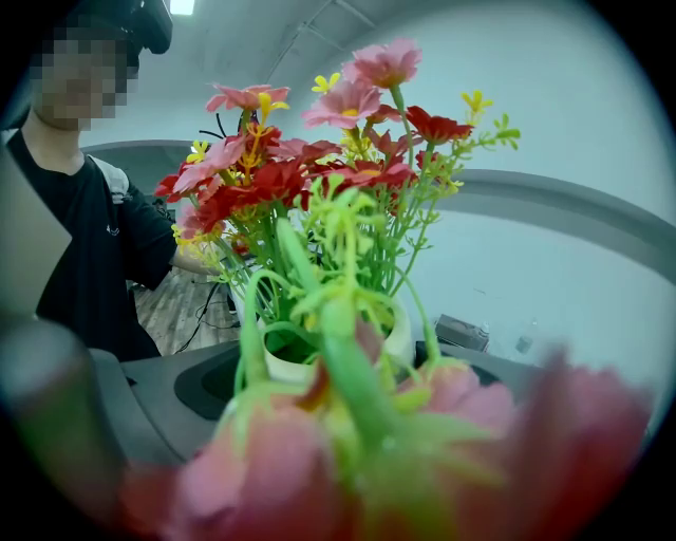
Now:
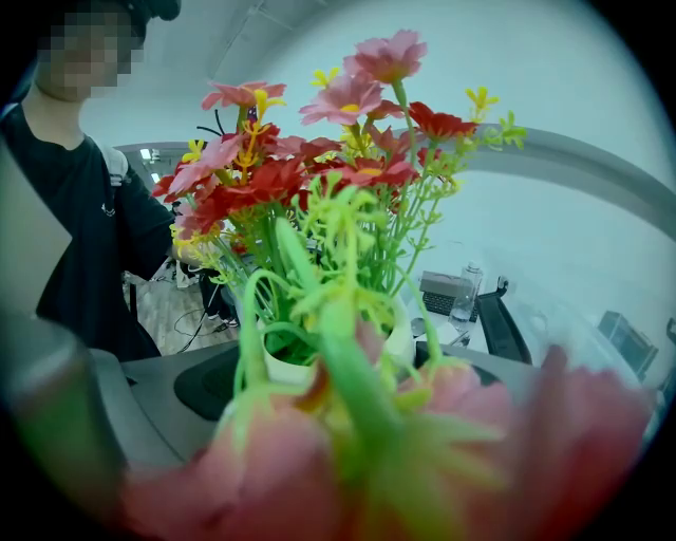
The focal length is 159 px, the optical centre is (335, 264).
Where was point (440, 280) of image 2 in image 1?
[456, 328]
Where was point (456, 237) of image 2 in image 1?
[480, 286]
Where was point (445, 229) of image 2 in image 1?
[470, 276]
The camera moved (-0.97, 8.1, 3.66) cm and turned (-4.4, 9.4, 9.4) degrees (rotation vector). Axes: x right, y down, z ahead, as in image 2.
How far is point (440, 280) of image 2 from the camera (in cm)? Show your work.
Same point in image 1: (456, 328)
Lens distortion: too large to triangulate
Estimated depth ≈ 66.1 cm
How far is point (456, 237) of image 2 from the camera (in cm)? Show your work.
Same point in image 1: (480, 286)
Lens distortion: too large to triangulate
Estimated depth ≈ 65.8 cm
